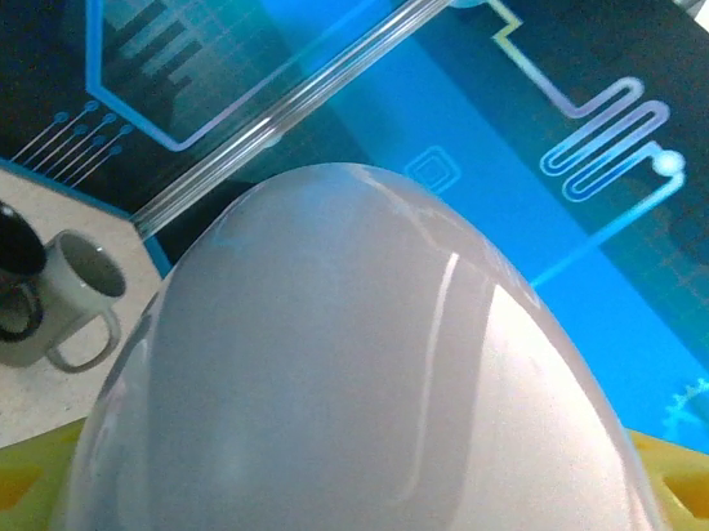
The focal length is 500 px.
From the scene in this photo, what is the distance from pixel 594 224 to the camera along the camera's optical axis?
76.5 centimetres

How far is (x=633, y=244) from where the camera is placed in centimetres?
74.7

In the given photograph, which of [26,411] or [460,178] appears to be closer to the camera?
[26,411]

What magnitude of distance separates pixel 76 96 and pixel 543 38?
2.383 feet

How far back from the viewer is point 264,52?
793mm

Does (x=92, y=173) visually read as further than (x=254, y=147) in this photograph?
No

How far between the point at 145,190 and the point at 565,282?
2.377ft

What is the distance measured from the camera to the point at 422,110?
0.87 m

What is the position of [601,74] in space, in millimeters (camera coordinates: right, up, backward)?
(393, 305, -802)

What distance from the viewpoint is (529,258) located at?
780 mm

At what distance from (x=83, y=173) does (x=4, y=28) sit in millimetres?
265

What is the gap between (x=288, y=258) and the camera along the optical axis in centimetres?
6.7

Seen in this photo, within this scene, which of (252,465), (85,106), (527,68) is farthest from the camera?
(527,68)

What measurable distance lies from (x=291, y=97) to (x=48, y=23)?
0.41 meters

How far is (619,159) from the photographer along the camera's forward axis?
0.77 meters

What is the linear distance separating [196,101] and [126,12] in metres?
0.19

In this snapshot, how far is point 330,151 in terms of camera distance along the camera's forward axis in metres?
0.90

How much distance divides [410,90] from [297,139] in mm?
219

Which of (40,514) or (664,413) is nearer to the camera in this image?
(40,514)

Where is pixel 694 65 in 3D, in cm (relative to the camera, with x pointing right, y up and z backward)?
(51.8, 30.6, -76.9)

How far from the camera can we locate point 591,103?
2.617ft

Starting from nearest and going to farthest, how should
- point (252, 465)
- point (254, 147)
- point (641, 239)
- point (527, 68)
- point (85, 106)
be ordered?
1. point (252, 465)
2. point (85, 106)
3. point (641, 239)
4. point (527, 68)
5. point (254, 147)

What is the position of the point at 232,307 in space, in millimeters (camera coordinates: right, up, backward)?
(-15, -5, -62)
